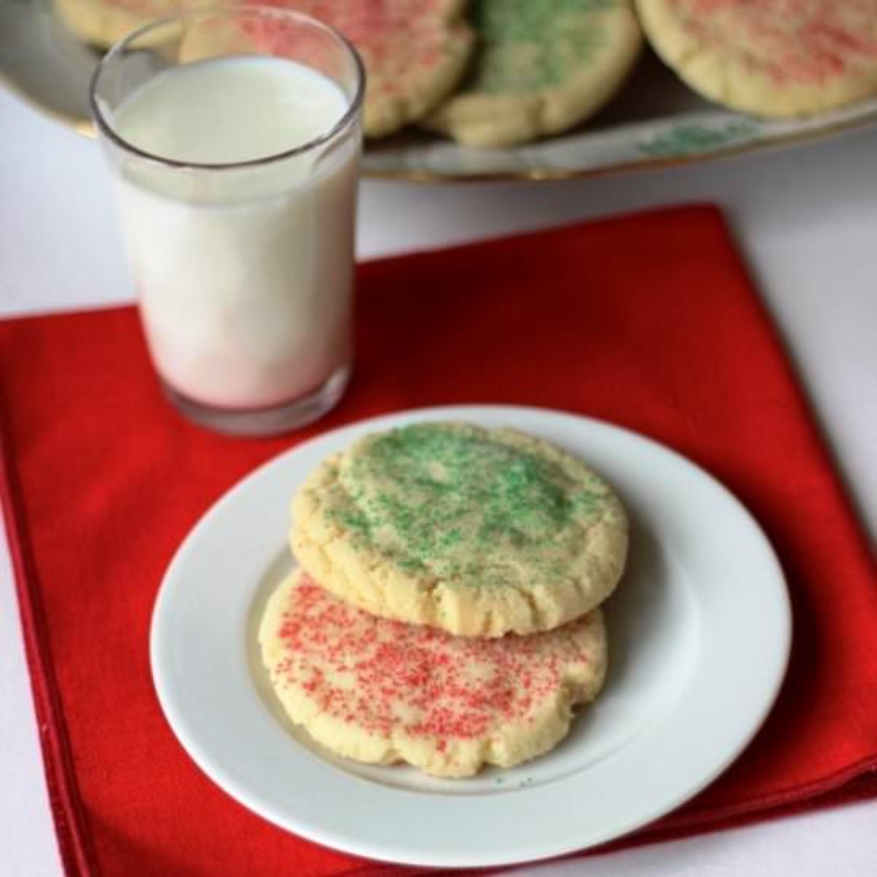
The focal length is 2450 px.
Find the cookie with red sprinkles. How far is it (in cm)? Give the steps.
Position in the image: (424, 683)
Opposite edges: (262, 657), (590, 699)
Apparent size = √((590 − 262)² + (699 − 657)²) = 331 px
True size ≈ 8.0 cm
Depth = focal length × true size / apparent size = 2450 × 8.0 / 331 = 59.2 cm
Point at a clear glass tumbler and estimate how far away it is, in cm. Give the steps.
Position in the image: (238, 208)
Opposite edges: (219, 10), (260, 434)
Apparent size = √((260 − 219)² + (434 − 10)²) = 426 px
True size ≈ 11.7 cm
Depth = focal length × true size / apparent size = 2450 × 11.7 / 426 = 67.3 cm
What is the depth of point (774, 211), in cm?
79.1
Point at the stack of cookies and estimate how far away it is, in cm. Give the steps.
Position in the image: (444, 598)
Opposite edges: (310, 732), (581, 461)
Apparent size = √((581 − 310)² + (732 − 461)²) = 383 px
True size ≈ 9.4 cm
Depth = focal length × true size / apparent size = 2450 × 9.4 / 383 = 60.1 cm
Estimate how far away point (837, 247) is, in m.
0.778
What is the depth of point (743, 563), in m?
0.632
